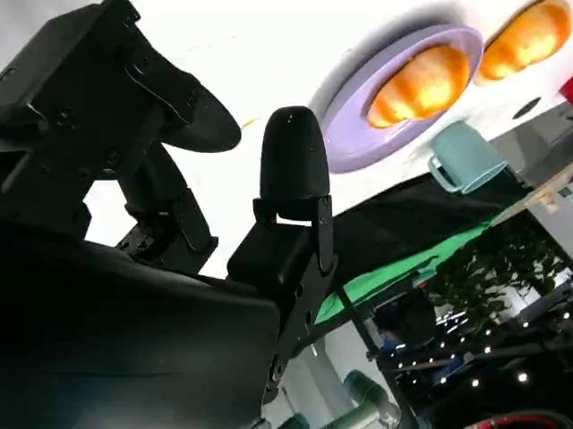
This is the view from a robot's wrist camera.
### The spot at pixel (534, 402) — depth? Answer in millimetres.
4593 mm

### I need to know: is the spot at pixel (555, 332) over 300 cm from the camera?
yes

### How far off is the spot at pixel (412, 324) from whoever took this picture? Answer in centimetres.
341.7 cm

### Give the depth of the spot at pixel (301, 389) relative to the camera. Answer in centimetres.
179.7 cm

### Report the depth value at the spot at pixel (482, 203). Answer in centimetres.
107.1 cm

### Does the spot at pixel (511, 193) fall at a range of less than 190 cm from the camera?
yes

